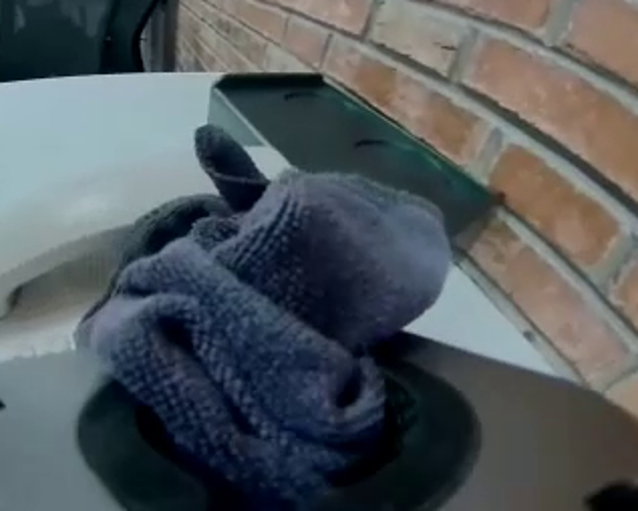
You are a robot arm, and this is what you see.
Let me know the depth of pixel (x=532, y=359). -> 226 mm
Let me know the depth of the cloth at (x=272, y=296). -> 76 mm
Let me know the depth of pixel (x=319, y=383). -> 74 mm
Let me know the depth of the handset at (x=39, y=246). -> 95 mm
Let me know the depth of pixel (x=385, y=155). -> 237 mm
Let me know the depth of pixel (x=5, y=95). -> 252 mm
